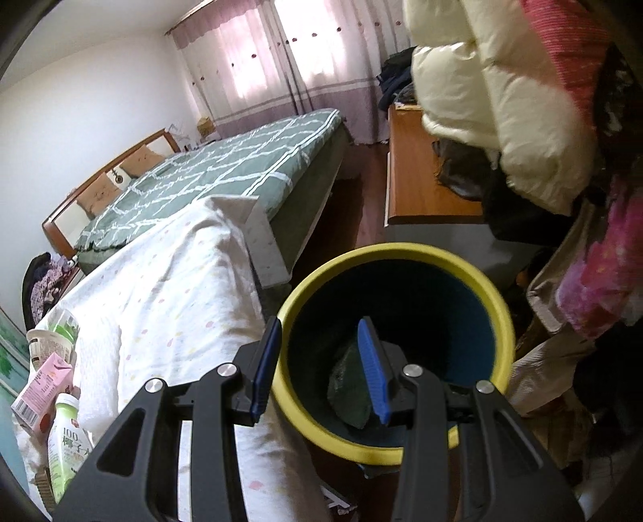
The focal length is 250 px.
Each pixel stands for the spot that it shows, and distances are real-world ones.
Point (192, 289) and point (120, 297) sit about 16 cm from each other.
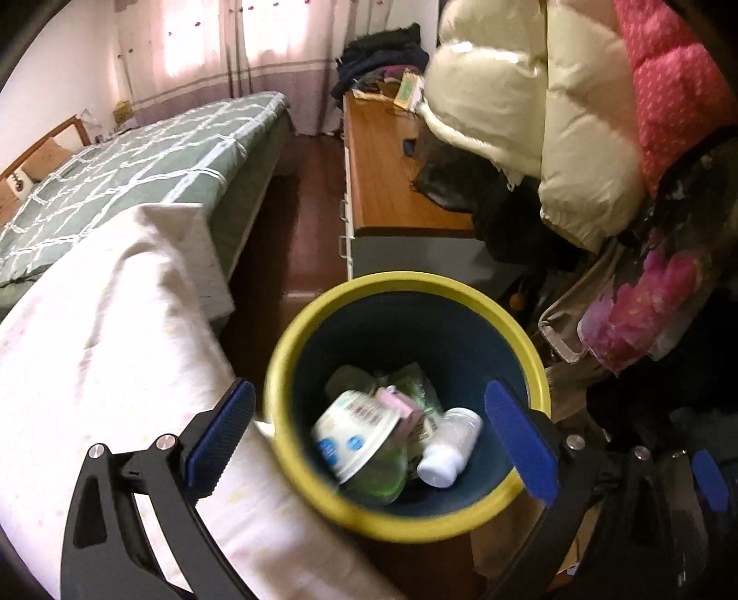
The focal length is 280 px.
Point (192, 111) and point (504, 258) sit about 223 cm from each other.
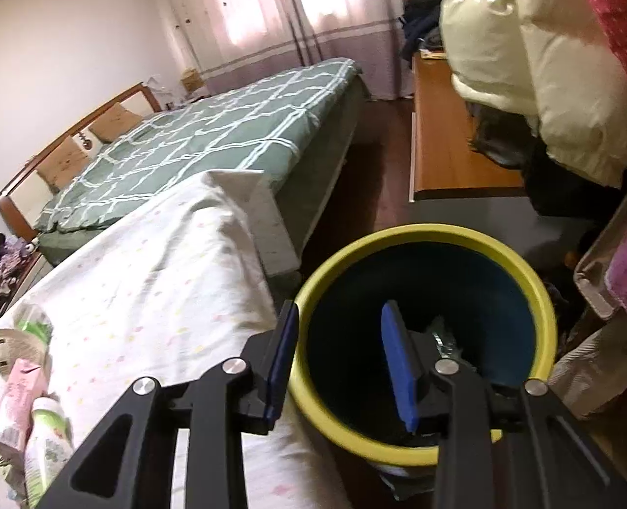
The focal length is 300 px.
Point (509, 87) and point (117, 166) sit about 217 cm from each other.
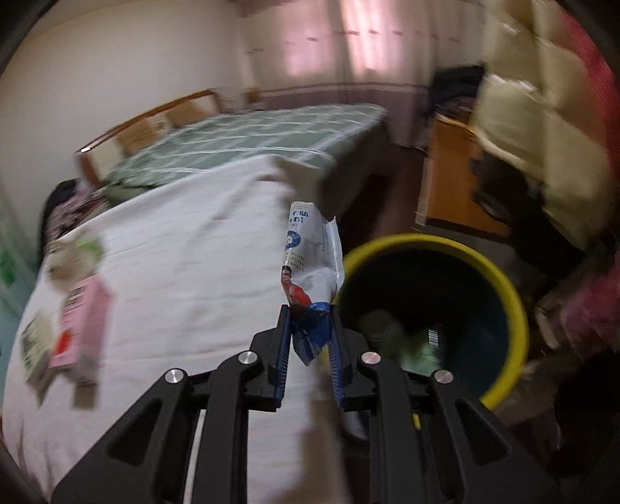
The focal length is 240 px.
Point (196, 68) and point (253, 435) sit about 340 cm from each other.
